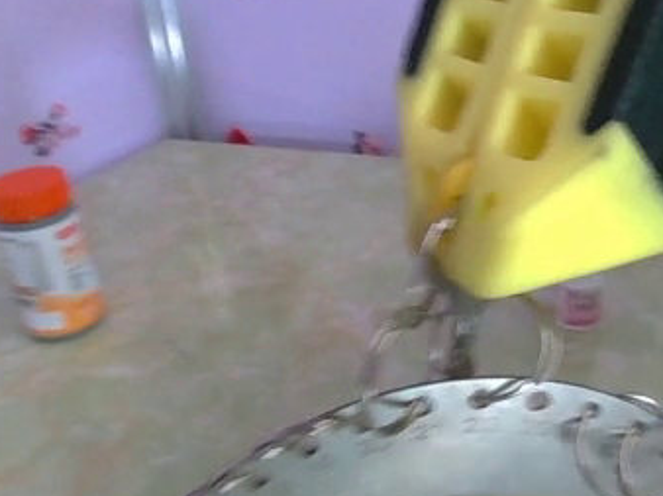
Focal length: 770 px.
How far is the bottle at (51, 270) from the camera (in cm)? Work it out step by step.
True size ≈ 11.3 cm
Edges: (21, 170), (71, 335)
Apparent size = √((71 − 21)² + (335 − 170)²) = 172 px
Distance = focal length × true size ÷ apparent size = 770 × 11.3 ÷ 172 = 50.6 cm
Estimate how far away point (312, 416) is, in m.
0.43
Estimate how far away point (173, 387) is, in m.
0.46
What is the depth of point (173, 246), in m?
0.64
